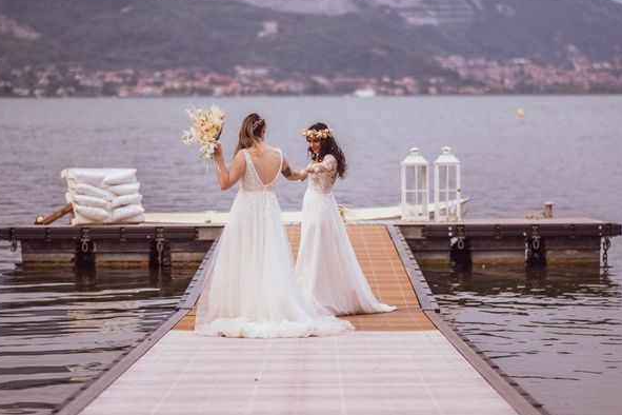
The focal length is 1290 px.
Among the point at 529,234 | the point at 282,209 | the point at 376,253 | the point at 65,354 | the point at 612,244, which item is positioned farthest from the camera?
the point at 282,209

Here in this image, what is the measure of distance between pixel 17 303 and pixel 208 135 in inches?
388

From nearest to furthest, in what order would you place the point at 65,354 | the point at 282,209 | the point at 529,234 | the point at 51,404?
1. the point at 51,404
2. the point at 65,354
3. the point at 529,234
4. the point at 282,209

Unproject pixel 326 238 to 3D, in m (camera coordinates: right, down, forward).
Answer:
(0.20, 0.40, 16.45)

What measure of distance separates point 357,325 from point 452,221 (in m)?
11.6

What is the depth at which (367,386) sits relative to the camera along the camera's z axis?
11942 millimetres

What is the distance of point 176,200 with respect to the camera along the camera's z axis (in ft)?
172

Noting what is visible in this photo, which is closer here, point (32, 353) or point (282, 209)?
point (32, 353)

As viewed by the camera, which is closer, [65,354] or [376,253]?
[65,354]

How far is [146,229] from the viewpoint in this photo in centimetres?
2662

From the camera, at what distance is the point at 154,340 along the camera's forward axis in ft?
46.7

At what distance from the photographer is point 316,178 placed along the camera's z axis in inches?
647

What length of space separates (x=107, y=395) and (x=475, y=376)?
11.4 ft

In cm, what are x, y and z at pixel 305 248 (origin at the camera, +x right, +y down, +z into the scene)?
(-7, 52, 1651)

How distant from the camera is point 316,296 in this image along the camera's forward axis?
16277 mm

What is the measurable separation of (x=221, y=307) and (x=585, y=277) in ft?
43.2

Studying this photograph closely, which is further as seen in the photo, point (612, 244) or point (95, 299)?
point (612, 244)

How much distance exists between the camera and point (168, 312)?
22.1 m

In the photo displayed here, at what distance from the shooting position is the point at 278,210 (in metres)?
15.1

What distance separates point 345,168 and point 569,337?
5.22m

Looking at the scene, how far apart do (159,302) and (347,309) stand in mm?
7592

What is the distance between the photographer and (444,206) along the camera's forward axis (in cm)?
3127

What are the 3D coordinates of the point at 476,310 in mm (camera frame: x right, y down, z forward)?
(2896, 1798, 22542)
